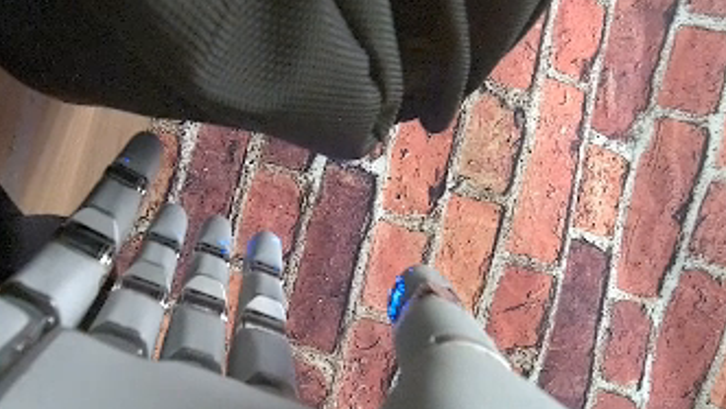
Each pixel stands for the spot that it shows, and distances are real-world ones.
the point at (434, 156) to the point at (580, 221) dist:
173 mm
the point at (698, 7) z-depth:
648 mm
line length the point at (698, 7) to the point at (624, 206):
211 mm
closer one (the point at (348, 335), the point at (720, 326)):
The point at (348, 335)
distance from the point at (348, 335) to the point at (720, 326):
405 mm
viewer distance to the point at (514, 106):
575 mm
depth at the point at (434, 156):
551 mm
